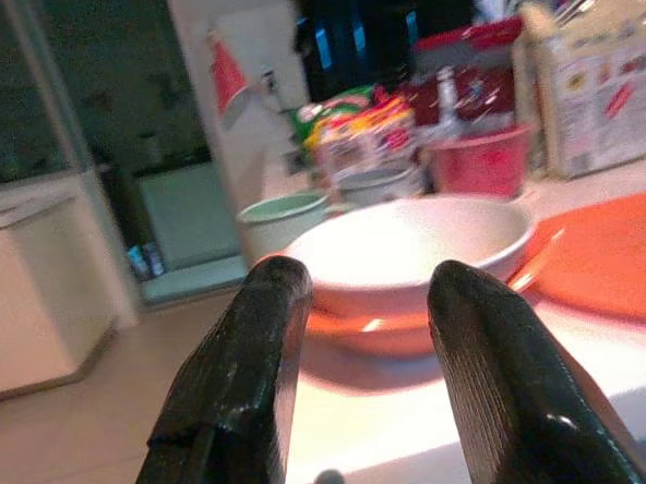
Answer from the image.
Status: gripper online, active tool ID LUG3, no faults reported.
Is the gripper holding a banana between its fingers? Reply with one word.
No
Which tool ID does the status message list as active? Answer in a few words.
LUG3
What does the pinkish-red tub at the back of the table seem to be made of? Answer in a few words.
Plastic
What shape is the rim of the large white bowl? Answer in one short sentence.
The rim is round.
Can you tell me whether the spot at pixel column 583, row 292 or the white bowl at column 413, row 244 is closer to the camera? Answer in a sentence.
It looks like the spot at pixel column 583, row 292 is nearer.
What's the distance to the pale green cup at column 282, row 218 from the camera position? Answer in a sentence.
Its depth is about 38.2 centimetres.
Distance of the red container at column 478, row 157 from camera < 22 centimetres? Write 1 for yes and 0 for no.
0
